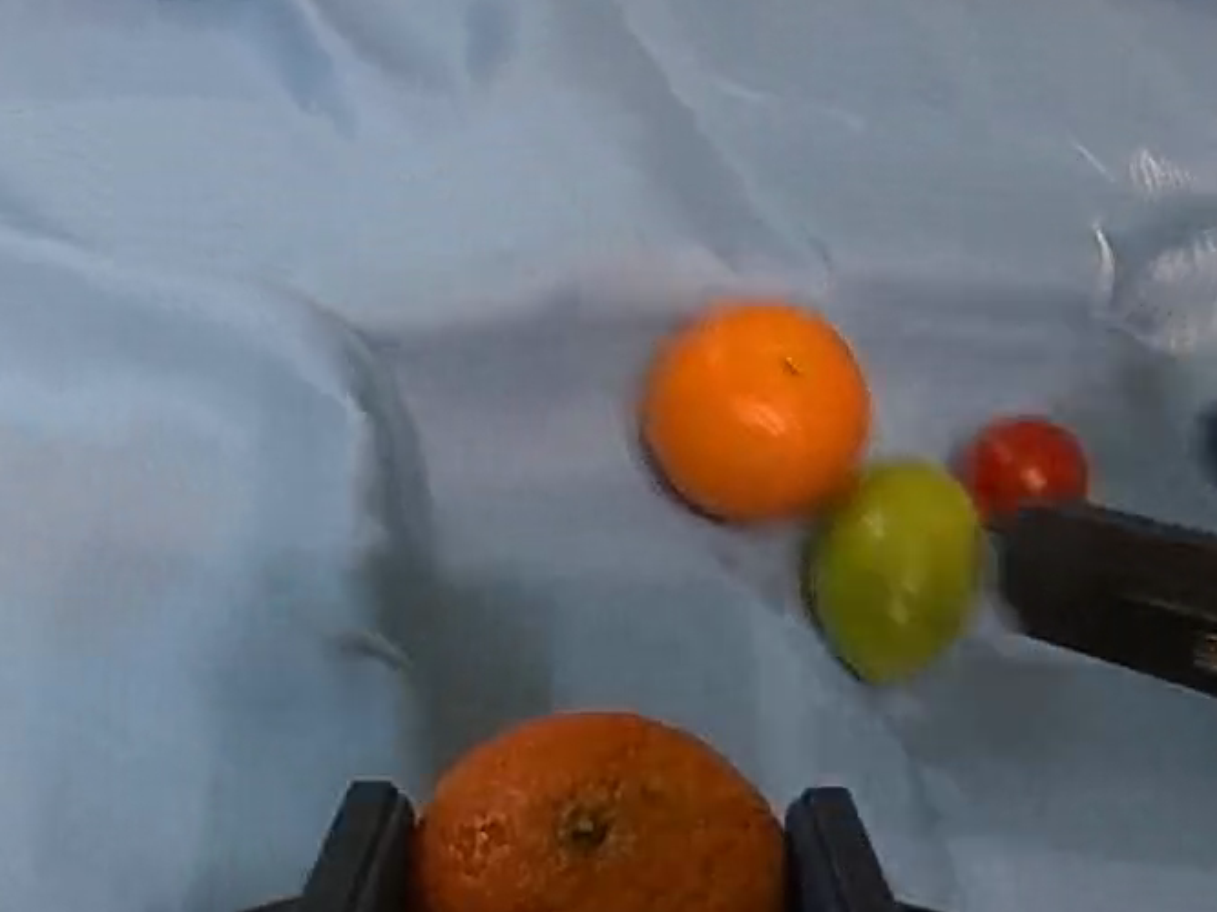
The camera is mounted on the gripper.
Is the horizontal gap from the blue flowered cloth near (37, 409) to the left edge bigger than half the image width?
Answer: no
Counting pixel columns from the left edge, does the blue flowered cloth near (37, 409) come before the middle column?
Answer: yes
